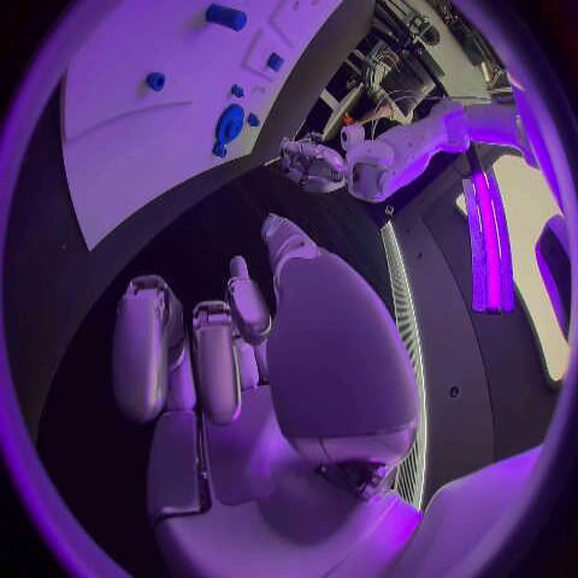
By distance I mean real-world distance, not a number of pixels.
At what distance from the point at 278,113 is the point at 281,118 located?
4.2 centimetres

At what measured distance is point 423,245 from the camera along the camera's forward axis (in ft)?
5.70

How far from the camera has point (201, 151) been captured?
0.671 ft

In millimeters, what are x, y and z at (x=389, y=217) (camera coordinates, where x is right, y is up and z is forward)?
(1948, 1055, 2530)

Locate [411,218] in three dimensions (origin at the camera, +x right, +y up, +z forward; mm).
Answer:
(2199, 970, 2208)

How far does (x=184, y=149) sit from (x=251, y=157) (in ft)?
0.91

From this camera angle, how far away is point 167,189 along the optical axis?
19.0 centimetres

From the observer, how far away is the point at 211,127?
7.27 inches

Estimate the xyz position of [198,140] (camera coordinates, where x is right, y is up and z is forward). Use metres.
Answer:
(-0.126, 0.174, 0.180)

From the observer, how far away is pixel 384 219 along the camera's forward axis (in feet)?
8.33

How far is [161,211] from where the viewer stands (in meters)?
0.21

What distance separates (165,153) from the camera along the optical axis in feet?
0.47

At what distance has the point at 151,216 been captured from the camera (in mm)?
193

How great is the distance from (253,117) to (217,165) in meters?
0.11

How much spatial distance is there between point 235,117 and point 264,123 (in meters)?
0.16

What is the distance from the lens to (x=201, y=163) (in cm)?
22.6

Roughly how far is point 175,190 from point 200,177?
63mm

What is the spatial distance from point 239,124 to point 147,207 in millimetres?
181

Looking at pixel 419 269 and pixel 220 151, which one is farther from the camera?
pixel 419 269
